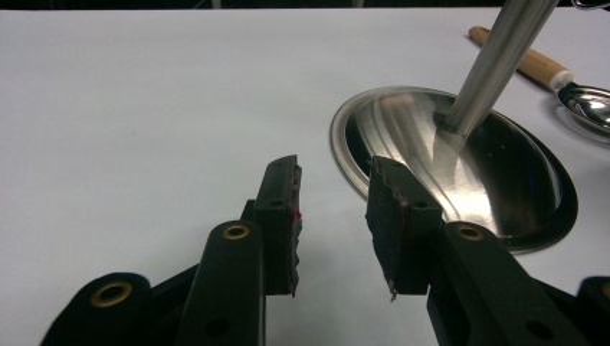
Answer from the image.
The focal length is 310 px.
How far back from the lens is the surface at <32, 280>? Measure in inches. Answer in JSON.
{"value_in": 4.6}
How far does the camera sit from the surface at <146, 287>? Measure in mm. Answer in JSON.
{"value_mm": 58}
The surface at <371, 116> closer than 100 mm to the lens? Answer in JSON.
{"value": false}
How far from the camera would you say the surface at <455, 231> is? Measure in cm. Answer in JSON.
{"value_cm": 7.2}
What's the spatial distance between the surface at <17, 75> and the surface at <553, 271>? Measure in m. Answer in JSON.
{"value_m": 0.332}
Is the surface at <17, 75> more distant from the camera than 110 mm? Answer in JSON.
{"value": true}
